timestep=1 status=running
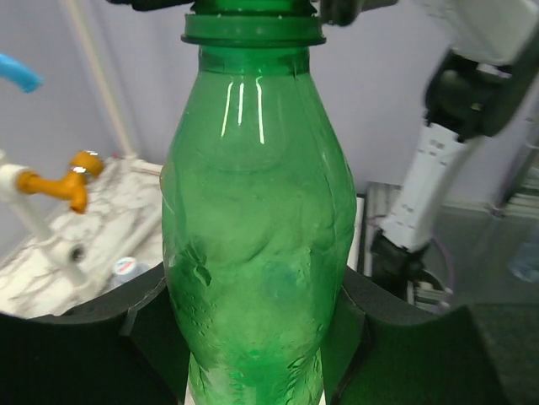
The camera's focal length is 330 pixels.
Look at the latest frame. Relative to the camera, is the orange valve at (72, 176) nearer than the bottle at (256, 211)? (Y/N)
N
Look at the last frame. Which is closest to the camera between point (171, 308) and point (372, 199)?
Point (171, 308)
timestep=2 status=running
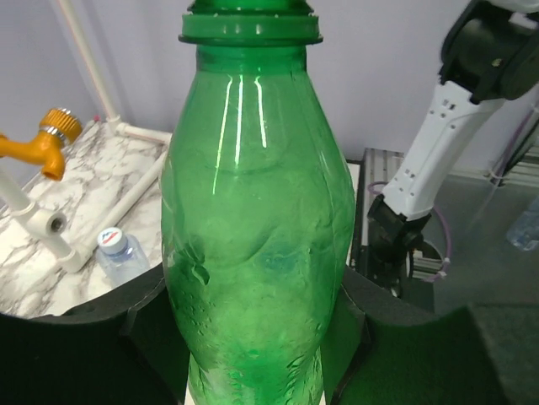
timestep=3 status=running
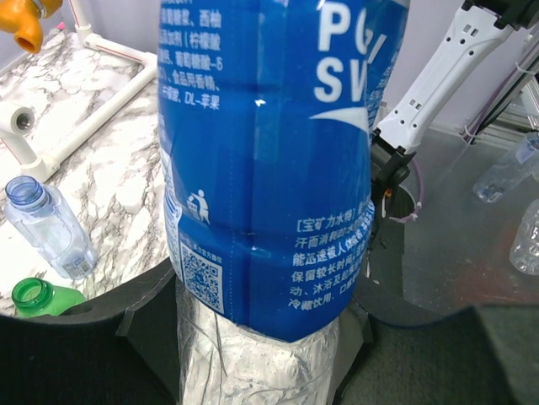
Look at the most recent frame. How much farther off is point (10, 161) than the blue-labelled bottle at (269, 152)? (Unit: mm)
500 mm
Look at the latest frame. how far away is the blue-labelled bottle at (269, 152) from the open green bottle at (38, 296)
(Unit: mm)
341 mm
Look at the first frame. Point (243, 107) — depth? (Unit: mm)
69 mm
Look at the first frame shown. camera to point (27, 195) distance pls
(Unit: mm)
412 mm
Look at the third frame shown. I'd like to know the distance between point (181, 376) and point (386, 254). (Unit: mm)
512 mm
